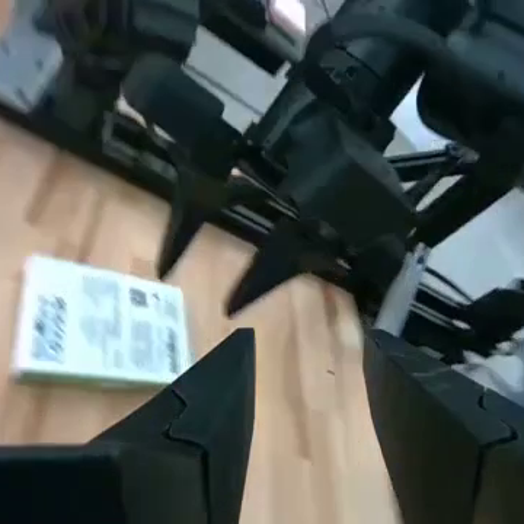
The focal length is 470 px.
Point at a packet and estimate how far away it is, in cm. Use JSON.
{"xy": [98, 326], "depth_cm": 31.6}
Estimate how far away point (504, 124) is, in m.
0.213
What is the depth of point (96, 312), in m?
0.322
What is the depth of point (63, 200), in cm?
38.2
